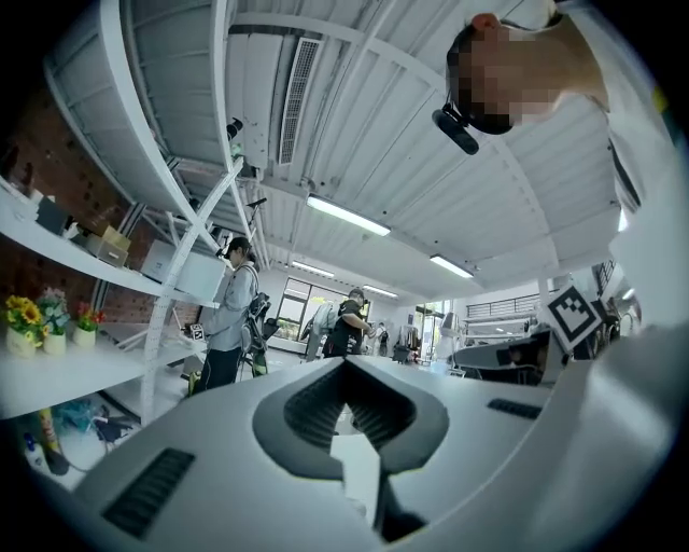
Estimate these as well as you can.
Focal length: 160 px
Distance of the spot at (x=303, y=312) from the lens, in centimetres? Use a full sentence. From where the picture was taken, the spot at (x=303, y=312) is about 492.7 centimetres away.
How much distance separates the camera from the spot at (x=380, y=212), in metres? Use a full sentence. From where the picture was taken, the spot at (x=380, y=212) is about 2.378 metres away.
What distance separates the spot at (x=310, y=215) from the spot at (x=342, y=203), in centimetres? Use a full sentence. The distance from the spot at (x=310, y=215) to the spot at (x=342, y=203) is 67.1 centimetres.
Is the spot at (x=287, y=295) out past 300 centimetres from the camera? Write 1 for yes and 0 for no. 1
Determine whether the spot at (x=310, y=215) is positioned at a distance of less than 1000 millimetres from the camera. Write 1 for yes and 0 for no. 0
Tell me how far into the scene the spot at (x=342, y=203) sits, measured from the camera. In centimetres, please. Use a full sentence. The z-distance from the camera to the spot at (x=342, y=203) is 235.4 centimetres.
